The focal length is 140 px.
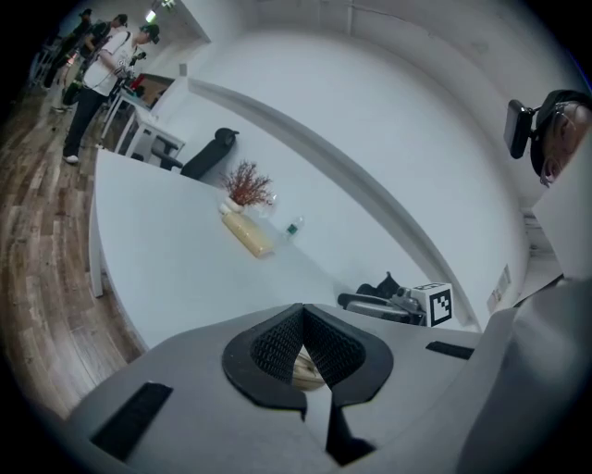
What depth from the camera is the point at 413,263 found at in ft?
3.15

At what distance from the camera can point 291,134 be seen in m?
1.03

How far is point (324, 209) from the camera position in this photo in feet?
3.40

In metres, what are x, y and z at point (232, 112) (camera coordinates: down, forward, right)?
(-1.277, 1.095, -0.686)

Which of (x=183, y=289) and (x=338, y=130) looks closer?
(x=183, y=289)

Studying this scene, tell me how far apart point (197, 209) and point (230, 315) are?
16.10 inches

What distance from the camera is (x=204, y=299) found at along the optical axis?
0.23 meters

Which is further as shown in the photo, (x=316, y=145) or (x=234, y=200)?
(x=316, y=145)

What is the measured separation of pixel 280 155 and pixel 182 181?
782mm

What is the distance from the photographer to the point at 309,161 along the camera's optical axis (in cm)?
103.1

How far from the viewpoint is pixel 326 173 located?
1019 millimetres

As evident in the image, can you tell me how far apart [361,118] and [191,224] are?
123.6 centimetres

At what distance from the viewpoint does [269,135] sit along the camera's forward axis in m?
1.06

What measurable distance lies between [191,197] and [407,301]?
29.18 inches

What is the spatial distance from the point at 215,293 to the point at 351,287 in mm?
1024

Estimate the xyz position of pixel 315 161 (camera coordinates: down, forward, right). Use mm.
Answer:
(-581, 1025, 135)

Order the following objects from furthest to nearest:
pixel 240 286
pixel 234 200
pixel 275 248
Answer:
pixel 275 248, pixel 234 200, pixel 240 286

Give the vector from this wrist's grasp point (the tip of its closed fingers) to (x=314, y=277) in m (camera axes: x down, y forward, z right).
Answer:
(0.194, 0.689, 0.087)

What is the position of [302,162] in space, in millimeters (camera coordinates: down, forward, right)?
(-579, 1039, 26)

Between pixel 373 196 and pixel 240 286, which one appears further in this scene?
pixel 373 196

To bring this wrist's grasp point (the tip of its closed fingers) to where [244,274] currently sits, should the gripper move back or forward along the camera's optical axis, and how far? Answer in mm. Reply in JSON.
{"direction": "forward", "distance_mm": 272}

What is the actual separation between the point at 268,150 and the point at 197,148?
86.3 cm

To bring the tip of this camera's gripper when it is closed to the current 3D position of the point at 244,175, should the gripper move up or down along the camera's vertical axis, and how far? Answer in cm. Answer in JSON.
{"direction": "up", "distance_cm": 29.5}

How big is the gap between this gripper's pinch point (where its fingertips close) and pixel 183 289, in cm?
24.6

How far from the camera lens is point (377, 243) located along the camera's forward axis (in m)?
1.00

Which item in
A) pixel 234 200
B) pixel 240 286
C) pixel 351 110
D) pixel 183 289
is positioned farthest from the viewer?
pixel 351 110

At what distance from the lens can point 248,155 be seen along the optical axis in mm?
1093
